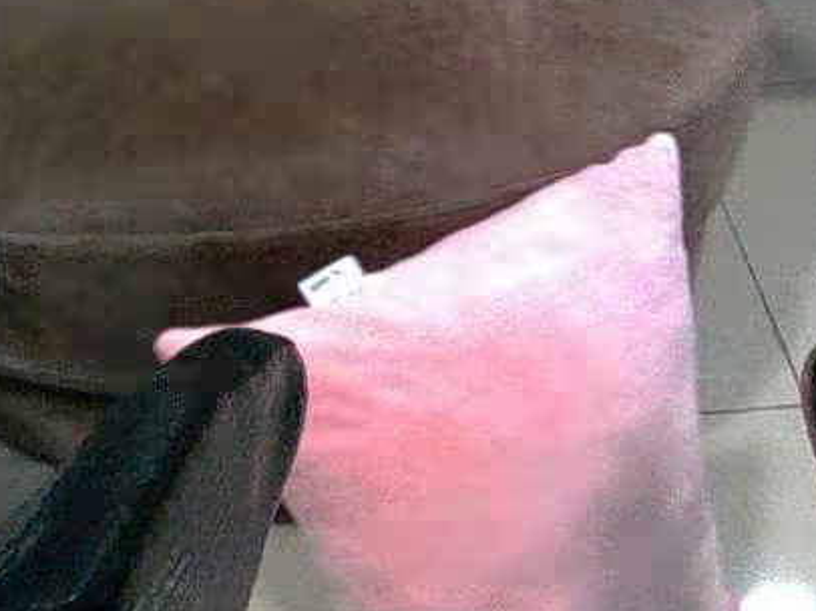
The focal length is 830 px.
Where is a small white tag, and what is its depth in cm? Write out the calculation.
Location: (326, 286)
Edges: (304, 300), (362, 268)
Size in the image = sqrt((362 - 304)^2 + (300 - 268)^2) = 66 px
True size: about 3.3 cm
Depth = focal length * true size / size in the image = 830 * 3.3 / 66 = 41.5 cm
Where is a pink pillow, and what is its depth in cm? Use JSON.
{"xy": [497, 491], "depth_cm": 41.8}
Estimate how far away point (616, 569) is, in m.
0.46
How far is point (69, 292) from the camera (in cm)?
48.4
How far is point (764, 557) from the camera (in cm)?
68.3
